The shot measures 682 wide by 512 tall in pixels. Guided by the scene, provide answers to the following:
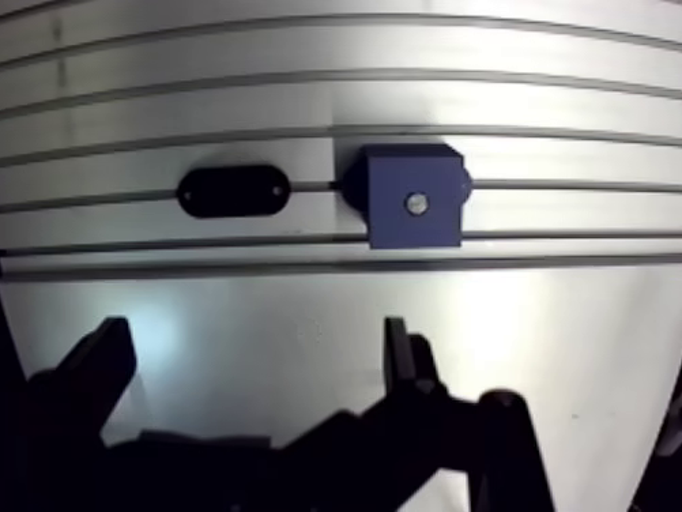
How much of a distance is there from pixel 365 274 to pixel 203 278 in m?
0.15

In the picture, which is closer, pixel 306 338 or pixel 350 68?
pixel 350 68

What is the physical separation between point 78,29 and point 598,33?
1.615 feet

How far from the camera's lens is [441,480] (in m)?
0.58

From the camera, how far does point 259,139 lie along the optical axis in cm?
45.7

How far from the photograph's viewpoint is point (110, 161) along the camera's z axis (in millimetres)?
461

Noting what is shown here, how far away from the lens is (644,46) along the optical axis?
1.369 feet

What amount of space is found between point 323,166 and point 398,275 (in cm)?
12.3

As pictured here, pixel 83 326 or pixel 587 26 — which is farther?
pixel 83 326

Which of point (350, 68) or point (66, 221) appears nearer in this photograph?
point (350, 68)

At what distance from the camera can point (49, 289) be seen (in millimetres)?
493

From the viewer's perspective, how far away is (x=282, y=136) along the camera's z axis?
1.506 ft

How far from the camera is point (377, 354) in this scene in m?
0.52

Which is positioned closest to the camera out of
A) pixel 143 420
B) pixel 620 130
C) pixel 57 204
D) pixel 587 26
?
pixel 587 26

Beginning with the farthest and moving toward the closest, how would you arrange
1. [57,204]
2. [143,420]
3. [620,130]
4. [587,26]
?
[143,420], [57,204], [620,130], [587,26]

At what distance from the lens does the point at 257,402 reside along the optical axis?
54.2cm

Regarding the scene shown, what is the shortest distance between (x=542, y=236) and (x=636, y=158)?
0.13 metres

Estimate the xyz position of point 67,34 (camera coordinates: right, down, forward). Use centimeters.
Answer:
(-26.1, -21.2, 41.6)

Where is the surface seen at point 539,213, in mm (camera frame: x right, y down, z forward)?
(192, -42, 479)

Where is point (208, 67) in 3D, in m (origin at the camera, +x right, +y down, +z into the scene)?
(-0.117, -0.168, 0.432)

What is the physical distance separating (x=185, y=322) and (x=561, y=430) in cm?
44.5

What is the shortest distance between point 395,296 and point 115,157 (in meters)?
0.30

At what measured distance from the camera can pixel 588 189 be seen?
0.47m
